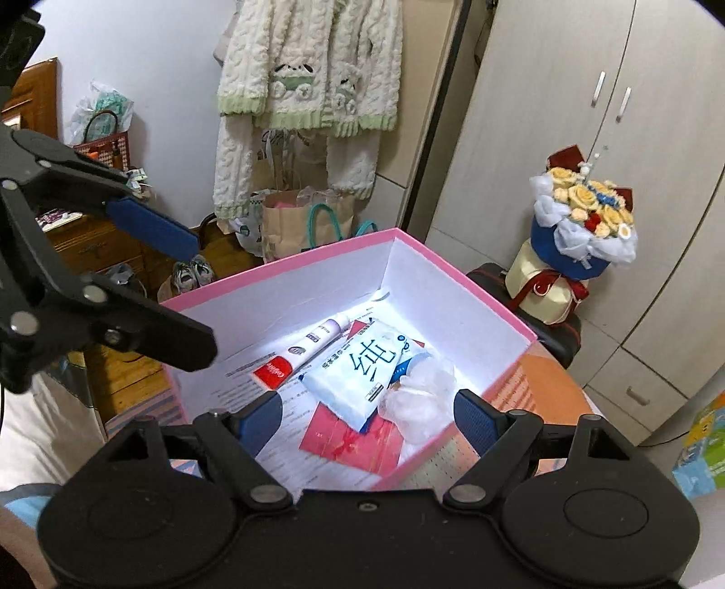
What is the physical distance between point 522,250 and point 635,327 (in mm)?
436

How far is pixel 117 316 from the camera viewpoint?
0.265 ft

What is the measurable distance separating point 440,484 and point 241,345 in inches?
9.47

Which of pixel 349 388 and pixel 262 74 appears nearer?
pixel 349 388

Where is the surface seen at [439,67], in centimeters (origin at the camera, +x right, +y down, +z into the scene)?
(22.7, -79.6, 82.6)

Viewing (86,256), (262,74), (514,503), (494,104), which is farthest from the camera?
(86,256)

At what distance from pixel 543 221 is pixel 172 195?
1.447 m

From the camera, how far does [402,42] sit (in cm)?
81.4

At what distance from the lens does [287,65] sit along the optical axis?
0.666 m

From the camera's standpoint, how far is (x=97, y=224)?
77.2 cm

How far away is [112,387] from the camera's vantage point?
902mm

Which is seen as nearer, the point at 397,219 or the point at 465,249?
the point at 465,249

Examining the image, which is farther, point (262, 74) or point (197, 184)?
point (197, 184)

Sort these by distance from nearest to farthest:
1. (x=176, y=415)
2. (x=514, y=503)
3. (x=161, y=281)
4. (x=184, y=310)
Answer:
(x=514, y=503)
(x=184, y=310)
(x=176, y=415)
(x=161, y=281)

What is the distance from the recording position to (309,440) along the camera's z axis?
11.54 inches

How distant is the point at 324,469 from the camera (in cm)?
27.8

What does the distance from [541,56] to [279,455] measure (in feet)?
3.200

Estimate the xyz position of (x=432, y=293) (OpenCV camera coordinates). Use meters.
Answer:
(0.074, -0.032, 0.380)

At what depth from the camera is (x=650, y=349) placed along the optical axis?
2.397 feet

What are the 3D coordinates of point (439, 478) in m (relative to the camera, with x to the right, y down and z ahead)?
(0.070, 0.151, 0.295)

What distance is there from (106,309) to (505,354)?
1.094 ft

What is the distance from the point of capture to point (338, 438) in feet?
0.980

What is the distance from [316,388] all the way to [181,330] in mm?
230
